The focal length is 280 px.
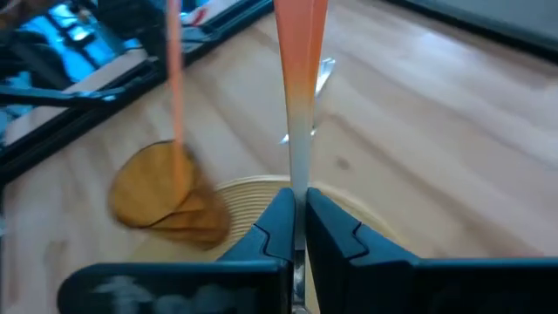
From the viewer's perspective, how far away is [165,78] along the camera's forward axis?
0.540 m

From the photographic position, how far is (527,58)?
14.07 inches

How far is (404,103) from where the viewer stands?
1.213 ft

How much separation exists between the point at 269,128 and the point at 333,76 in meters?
0.127

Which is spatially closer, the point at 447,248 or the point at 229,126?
the point at 447,248

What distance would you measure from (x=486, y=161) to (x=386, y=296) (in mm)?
327

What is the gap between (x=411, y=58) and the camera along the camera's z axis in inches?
16.09

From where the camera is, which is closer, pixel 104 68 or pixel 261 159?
pixel 261 159

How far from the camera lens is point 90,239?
38.1 centimetres

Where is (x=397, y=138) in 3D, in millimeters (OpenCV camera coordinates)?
(146, -21, 344)

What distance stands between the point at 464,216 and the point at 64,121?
639mm

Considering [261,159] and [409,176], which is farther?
[261,159]

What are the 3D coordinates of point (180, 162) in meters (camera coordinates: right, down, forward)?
(-0.094, 0.007, 0.280)

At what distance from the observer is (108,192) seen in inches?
16.54

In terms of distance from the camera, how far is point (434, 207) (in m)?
0.290

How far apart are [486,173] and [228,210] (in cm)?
28.2

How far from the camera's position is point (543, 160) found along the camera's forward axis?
0.286 meters

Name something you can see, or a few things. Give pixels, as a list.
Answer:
- spoon (300,78)
